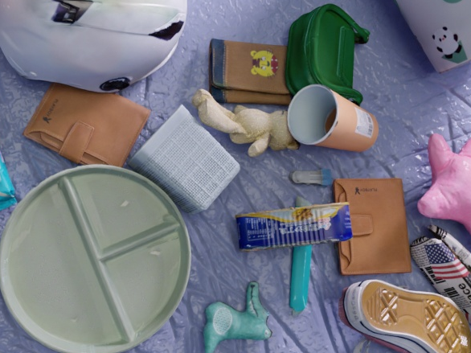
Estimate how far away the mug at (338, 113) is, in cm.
98.1
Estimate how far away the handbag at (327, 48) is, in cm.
102.1
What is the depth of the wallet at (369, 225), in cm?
100.7
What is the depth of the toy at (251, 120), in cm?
96.0
